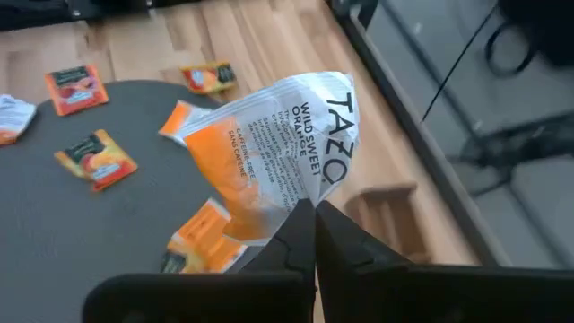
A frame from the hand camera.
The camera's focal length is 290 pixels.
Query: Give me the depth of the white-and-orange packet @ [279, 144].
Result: I'd estimate 11.1 centimeters.
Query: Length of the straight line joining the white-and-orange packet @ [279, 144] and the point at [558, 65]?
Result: Looks like 244.7 centimeters.
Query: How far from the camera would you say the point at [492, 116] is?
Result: The depth is 156.2 centimeters.
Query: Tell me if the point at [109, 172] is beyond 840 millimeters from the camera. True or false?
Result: False
